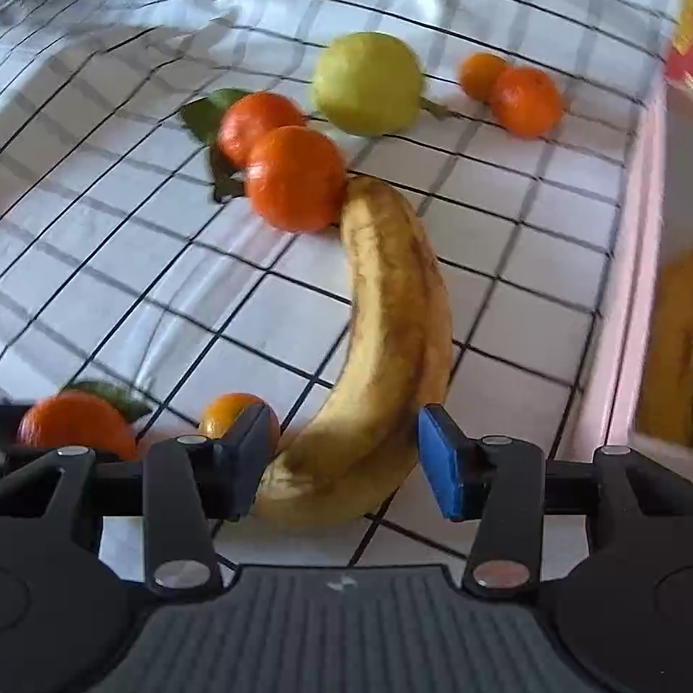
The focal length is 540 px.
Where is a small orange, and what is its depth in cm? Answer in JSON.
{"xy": [297, 179], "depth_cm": 22.8}
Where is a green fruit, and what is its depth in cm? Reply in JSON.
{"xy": [366, 78], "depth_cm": 26.6}
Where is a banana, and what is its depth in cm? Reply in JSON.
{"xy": [354, 451], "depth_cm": 15.6}
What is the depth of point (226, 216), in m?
0.270
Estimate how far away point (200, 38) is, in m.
0.380
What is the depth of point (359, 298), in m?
0.193
